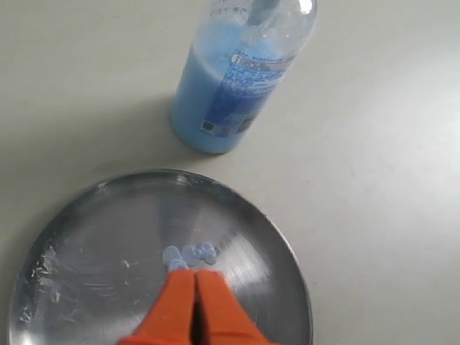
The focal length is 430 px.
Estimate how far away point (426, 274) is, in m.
0.46
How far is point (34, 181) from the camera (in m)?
0.40
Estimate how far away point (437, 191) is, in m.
0.51
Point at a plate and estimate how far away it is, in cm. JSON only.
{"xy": [75, 297], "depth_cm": 36.2}
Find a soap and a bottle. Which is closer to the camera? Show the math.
Soap: pixel (189, 254), depth ≈ 40.1 cm
Bottle: pixel (235, 78), depth ≈ 34.8 cm
Comparison: 34.8 < 40.1
Closer: bottle
